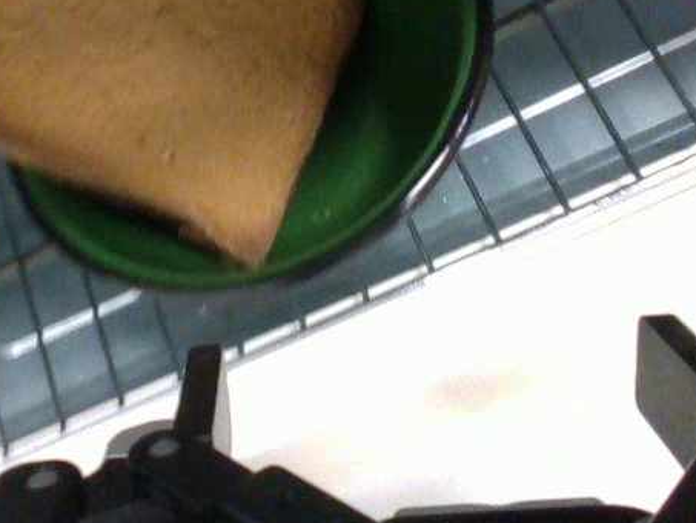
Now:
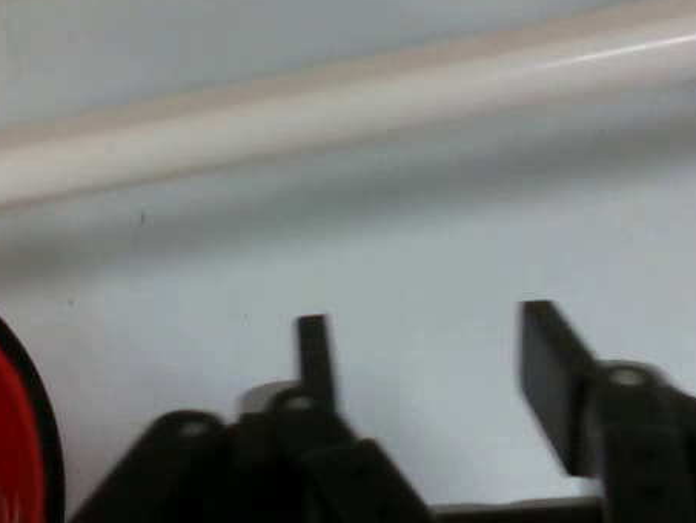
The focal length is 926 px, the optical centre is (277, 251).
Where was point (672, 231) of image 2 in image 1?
out of view
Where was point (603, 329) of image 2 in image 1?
out of view
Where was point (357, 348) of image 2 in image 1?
out of view
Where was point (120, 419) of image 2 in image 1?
out of view
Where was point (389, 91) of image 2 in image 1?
out of view
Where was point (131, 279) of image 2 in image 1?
out of view
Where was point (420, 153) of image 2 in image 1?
out of view
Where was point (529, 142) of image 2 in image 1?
out of view
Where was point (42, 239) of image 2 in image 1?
out of view
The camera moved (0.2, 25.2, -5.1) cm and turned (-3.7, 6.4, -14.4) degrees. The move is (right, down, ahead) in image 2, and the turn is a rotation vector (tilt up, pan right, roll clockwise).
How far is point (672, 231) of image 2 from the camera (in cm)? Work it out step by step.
Same point in image 1: out of view, so can't triangulate
Depth by eye ≈ 32.9 cm
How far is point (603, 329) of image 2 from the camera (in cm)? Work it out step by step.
Same point in image 1: out of view, so can't triangulate
Depth by eye ≈ 32.0 cm
